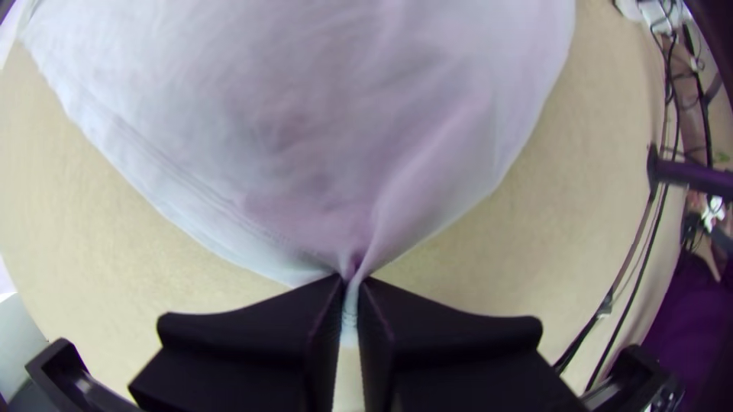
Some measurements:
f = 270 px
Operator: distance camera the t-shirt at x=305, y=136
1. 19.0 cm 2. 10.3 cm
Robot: 2
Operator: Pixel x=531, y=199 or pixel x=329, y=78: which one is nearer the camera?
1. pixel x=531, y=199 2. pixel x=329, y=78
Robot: 2
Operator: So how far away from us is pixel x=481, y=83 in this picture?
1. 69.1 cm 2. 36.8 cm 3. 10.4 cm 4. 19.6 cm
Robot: 3
